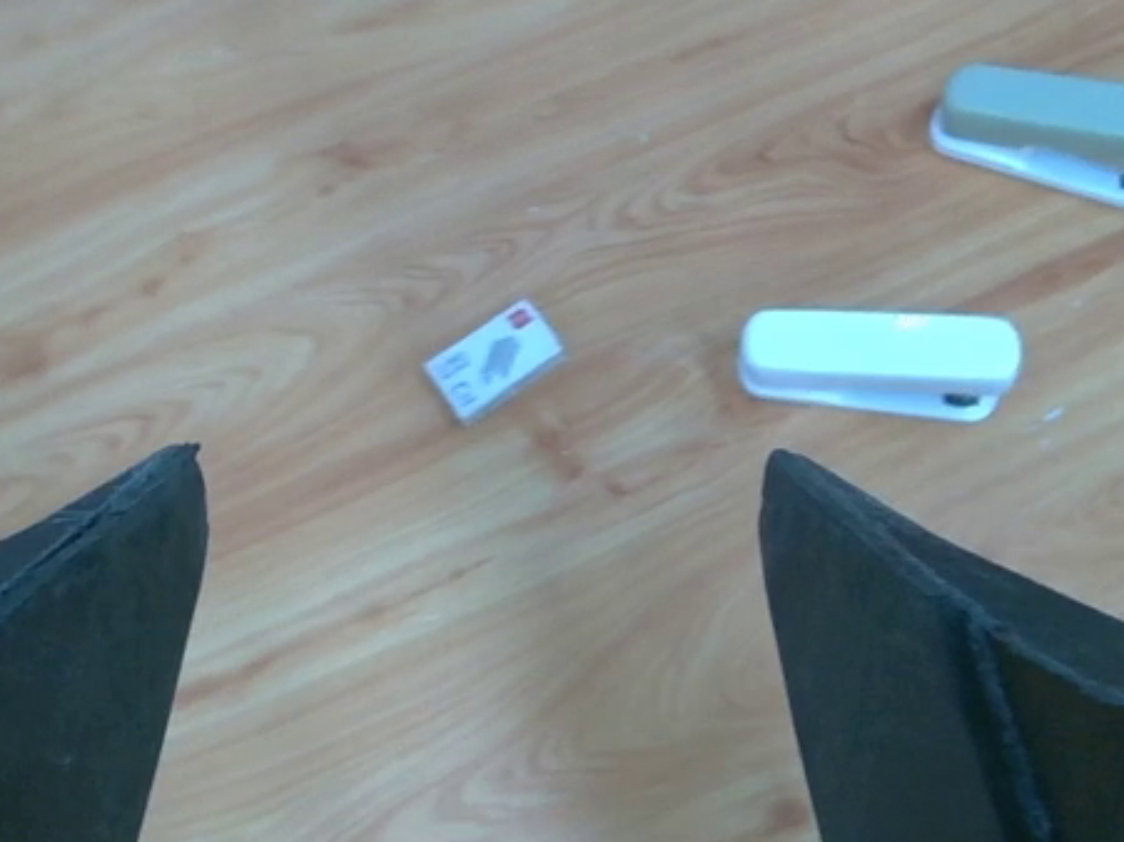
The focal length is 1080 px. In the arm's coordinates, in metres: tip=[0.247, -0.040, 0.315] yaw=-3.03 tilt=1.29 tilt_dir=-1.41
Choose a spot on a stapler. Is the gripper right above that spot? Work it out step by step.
Stapler: at (1097, 138)
Where the gripper would land: (589, 680)
Error right in the picture ≈ 0.219 m
Error up in the picture ≈ 0.213 m
Picture right, in the arm's axes = (cos(yaw), sin(yaw)) = (cos(-3.03), sin(-3.03)) = (-0.994, -0.111)
Picture up, in the arm's axes = (-sin(yaw), cos(yaw)) = (0.111, -0.994)
Move = error right × picture right + error up × picture up = 0.219 × (-0.994, -0.111) + 0.213 × (0.111, -0.994) = (-0.194, -0.236) m
Target = tip + move = (0.247, -0.040) + (-0.194, -0.236) = (0.053, -0.276) m
Distance to move = √((-0.194)² + (-0.236)²) = 0.306 m
Lined up (within 0.02 m)? 0.306 ≥ 0.02, so no
